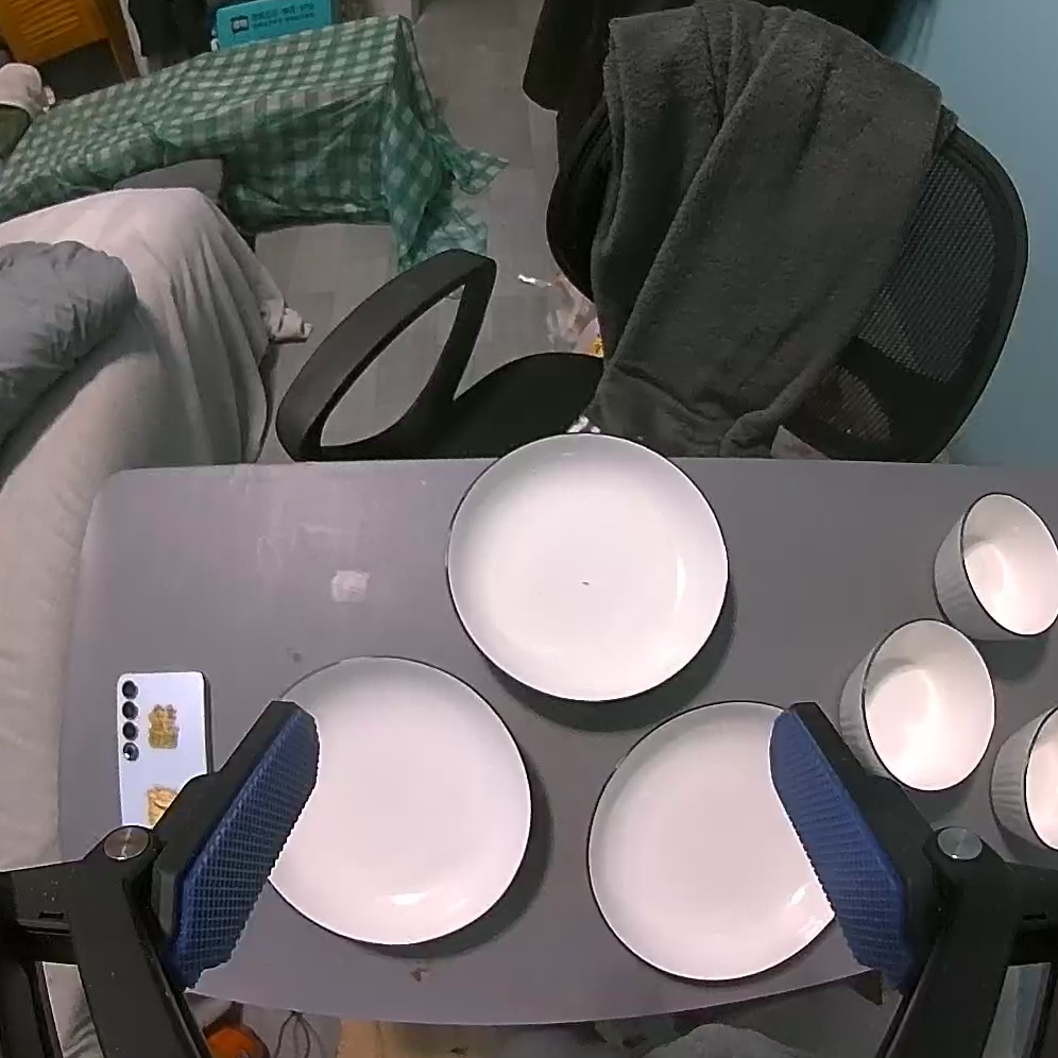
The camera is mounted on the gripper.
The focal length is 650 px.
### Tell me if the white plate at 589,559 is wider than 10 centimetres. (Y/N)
Y.

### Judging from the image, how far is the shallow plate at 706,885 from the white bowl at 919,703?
18.1 centimetres.

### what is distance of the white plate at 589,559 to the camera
39.0 centimetres.

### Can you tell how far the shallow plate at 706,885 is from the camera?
32.3 centimetres.

